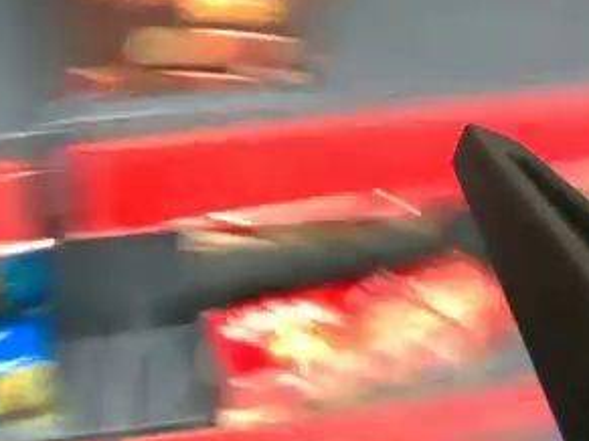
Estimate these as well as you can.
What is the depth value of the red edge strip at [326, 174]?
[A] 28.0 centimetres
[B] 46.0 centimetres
[A]
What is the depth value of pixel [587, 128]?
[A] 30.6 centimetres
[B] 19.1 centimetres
[A]
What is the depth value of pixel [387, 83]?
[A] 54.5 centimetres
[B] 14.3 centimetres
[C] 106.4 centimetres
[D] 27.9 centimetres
[D]
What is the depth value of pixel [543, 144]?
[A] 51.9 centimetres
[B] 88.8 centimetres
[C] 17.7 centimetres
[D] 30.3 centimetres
[D]
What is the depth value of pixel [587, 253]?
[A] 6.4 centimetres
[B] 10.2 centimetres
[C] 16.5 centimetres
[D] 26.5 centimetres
[B]
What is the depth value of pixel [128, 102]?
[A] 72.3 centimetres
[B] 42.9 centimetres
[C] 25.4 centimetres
[C]
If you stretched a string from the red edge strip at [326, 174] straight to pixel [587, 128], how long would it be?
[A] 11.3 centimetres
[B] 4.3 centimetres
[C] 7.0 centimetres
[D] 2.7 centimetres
[A]
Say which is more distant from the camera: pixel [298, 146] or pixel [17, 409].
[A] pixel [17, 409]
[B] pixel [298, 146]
[A]
